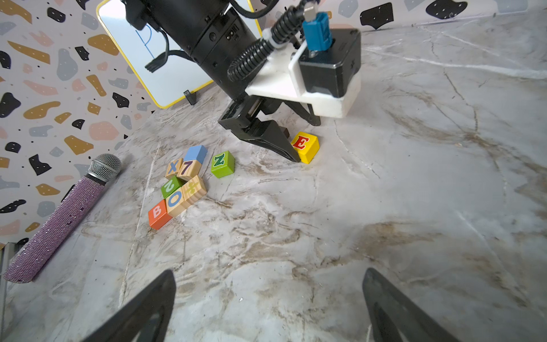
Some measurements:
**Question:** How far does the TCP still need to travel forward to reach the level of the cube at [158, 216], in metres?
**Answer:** 0.153 metres

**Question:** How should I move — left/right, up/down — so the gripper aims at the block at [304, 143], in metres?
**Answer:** 0.042 metres to the right and 0.010 metres up

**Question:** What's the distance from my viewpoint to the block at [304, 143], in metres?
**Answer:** 0.236 metres

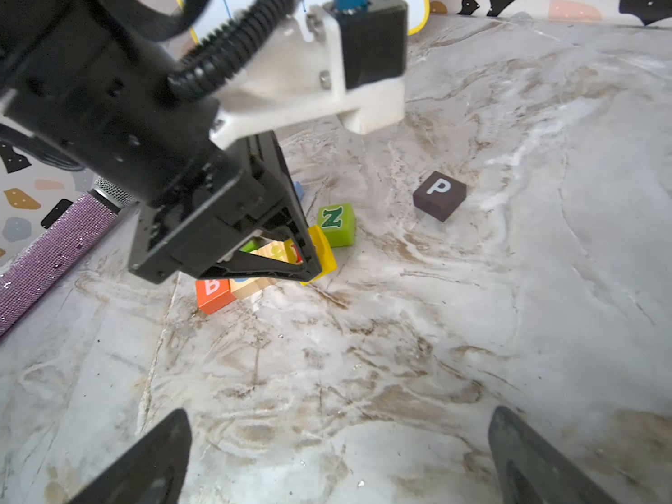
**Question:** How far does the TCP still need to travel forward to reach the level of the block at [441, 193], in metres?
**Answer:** 0.167 metres

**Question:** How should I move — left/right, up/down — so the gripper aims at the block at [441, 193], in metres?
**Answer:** 0.077 metres to the right and 0.020 metres up

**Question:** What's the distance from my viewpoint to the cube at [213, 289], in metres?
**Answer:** 0.253 metres

